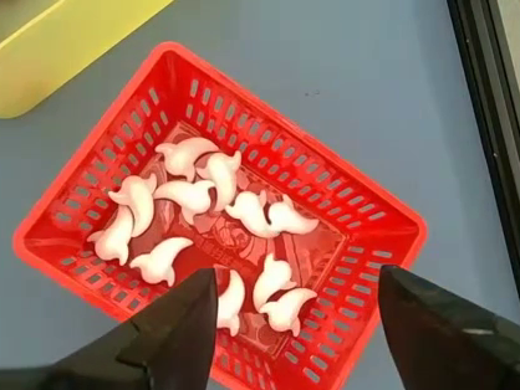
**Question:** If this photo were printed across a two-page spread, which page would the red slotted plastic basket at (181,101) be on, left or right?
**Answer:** Left

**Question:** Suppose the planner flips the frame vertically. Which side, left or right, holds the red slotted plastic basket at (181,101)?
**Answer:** Left

